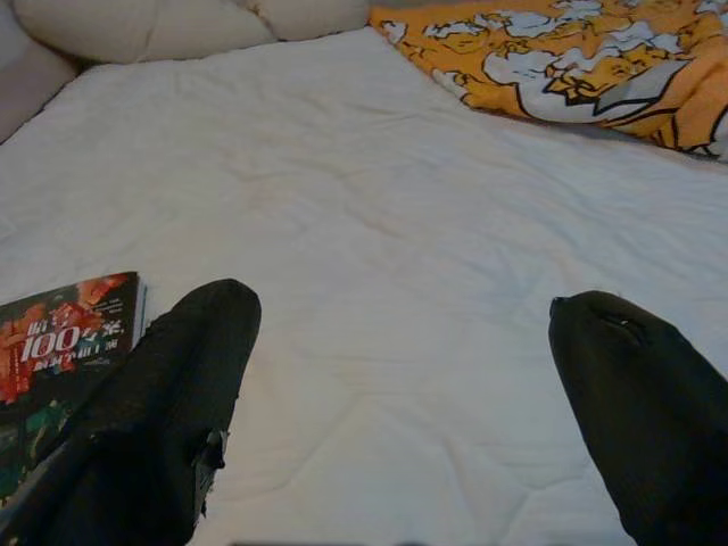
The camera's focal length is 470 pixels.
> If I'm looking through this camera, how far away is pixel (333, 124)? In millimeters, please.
720 mm
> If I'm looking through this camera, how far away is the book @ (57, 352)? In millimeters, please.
375 mm
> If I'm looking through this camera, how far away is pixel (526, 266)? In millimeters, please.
439 mm
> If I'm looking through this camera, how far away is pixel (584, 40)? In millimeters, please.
901 mm
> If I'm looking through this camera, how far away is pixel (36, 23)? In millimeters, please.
971 mm
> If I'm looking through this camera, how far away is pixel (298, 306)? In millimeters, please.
424 mm
